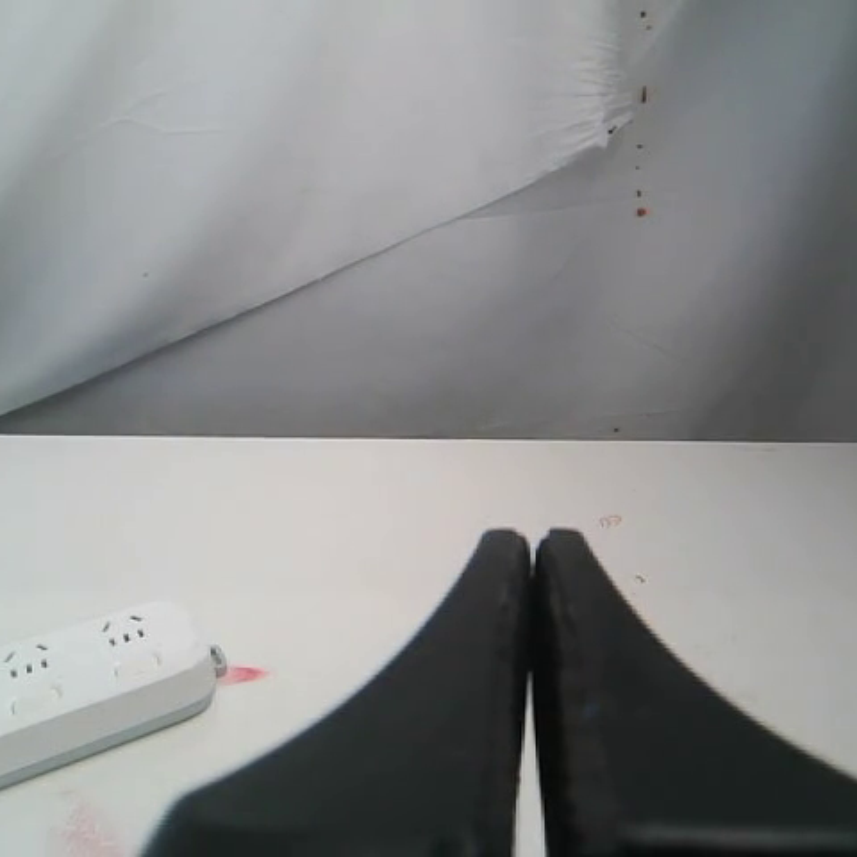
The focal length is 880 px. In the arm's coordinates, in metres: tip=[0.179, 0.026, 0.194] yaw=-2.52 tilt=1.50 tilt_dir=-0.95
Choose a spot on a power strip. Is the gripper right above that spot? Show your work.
Power strip: pixel (40, 704)
Spot straight below the gripper: below the picture
Error right in the picture ≈ -0.209 m
Error up in the picture ≈ 0.203 m
Picture right, in the arm's axes = (cos(yaw), sin(yaw)) = (cos(-2.52), sin(-2.52)) = (-0.813, -0.582)
Picture up, in the arm's axes = (-sin(yaw), cos(yaw)) = (0.582, -0.813)
Move = error right × picture right + error up × picture up = -0.209 × (-0.813, -0.582) + 0.203 × (0.582, -0.813) = (0.288, -0.043) m
New position = tip + move = (0.179, 0.026) + (0.288, -0.043) = (0.467, -0.017) m
Length of the move = √(0.288² + (-0.043)²) = 0.291 m
Lined up (within 0.02 m)? 0.291 ≥ 0.02, so no
